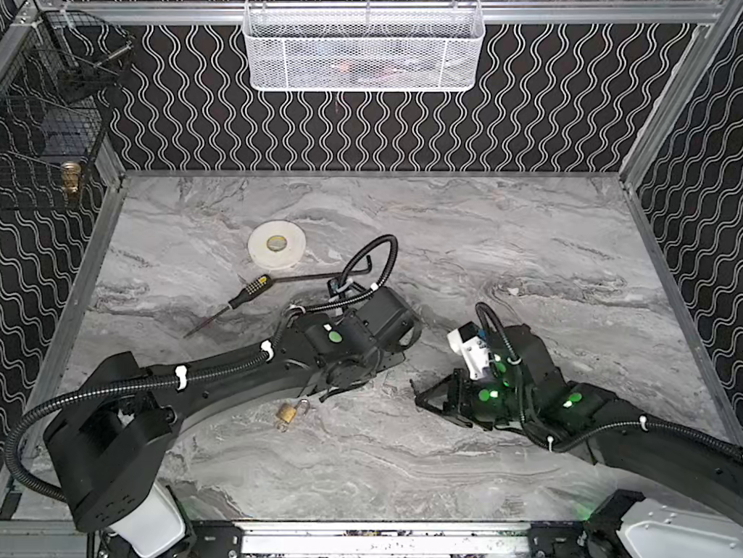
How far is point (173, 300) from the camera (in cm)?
101.8
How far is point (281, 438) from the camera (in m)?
0.864
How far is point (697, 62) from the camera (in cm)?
100.3
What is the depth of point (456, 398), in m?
0.728
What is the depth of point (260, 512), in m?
0.795
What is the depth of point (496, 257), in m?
1.081
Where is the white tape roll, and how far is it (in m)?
(277, 245), 1.086 m
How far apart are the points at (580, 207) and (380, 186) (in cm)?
43.6
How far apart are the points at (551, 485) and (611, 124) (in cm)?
74.6
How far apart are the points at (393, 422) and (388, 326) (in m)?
0.311
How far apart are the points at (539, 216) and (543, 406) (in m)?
0.577
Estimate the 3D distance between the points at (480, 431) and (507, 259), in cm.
35.8
